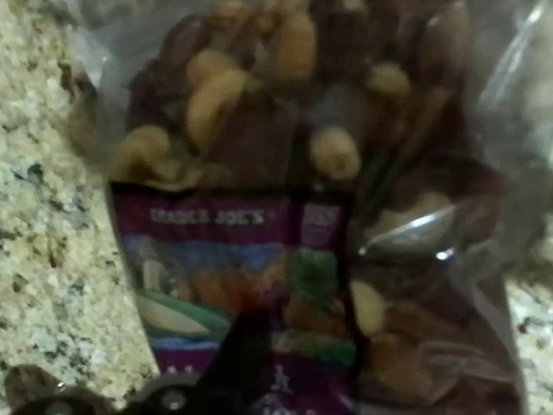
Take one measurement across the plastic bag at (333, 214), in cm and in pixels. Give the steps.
Actual size ≈ 11.7 cm
Opposite edges: (113, 214), (541, 214)
Apparent size = 541 − 113 = 428 px
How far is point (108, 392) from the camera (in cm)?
25.6
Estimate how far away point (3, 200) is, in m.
0.249
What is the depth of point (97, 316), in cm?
24.8
